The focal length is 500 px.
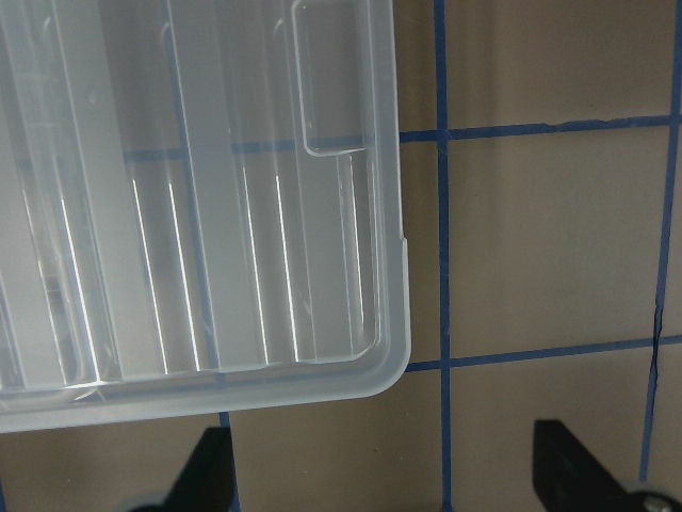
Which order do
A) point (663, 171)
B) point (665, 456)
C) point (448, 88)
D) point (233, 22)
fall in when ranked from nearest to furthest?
point (233, 22), point (448, 88), point (663, 171), point (665, 456)

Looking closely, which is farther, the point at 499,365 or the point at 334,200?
the point at 499,365

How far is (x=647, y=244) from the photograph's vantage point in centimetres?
52.5

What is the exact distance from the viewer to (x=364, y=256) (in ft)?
1.643

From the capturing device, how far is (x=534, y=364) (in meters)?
0.546

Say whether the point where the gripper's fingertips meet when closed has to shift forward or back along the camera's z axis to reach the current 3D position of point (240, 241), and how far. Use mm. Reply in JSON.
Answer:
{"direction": "forward", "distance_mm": 327}

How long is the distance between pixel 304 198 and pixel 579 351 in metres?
0.345

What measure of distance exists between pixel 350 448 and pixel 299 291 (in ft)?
0.623

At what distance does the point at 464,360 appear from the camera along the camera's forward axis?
1.763 ft

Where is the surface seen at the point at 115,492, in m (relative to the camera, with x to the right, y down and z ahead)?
(-0.248, 0.257, 0.537)

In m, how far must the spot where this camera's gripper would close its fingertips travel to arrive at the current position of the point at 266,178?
0.353

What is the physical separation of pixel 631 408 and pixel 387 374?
402mm

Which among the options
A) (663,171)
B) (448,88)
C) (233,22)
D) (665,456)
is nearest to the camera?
(233,22)

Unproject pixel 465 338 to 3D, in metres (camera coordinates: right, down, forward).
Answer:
(0.131, 0.089, 0.532)

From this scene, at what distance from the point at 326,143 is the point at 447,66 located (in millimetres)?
134

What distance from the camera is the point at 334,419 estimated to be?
0.540 m

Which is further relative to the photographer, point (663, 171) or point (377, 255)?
point (663, 171)

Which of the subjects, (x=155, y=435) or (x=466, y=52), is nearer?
(x=466, y=52)

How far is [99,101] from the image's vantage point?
444mm

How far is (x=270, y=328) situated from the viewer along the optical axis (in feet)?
1.675

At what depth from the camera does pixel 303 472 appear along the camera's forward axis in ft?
1.809

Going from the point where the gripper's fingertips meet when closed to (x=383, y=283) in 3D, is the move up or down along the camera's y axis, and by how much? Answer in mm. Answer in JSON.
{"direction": "up", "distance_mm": 40}

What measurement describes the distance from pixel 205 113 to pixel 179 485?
40.1 centimetres

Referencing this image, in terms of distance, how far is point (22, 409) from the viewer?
13.07 inches

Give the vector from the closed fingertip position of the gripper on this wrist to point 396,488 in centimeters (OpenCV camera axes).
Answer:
(5.0, 20.7, 40.6)

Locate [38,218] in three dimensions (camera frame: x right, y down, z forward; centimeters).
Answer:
(-27.9, -3.5, 45.3)

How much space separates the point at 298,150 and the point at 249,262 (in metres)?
0.120
